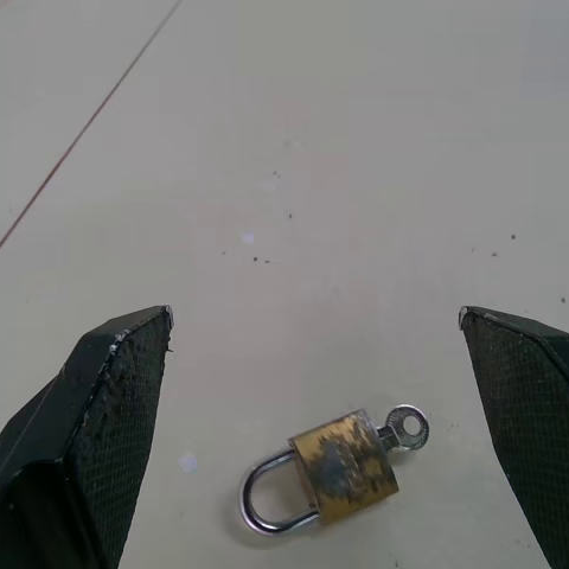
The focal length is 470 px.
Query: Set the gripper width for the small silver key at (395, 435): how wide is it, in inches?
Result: About 0.5 inches
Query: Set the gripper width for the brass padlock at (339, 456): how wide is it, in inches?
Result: About 0.9 inches
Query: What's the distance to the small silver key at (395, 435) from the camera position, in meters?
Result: About 0.129 meters
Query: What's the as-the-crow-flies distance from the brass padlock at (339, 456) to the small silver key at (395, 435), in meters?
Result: About 0.017 meters
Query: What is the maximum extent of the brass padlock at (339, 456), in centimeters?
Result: About 5.4 centimeters
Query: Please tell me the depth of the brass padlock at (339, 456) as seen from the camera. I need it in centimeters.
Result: About 12.4 centimeters
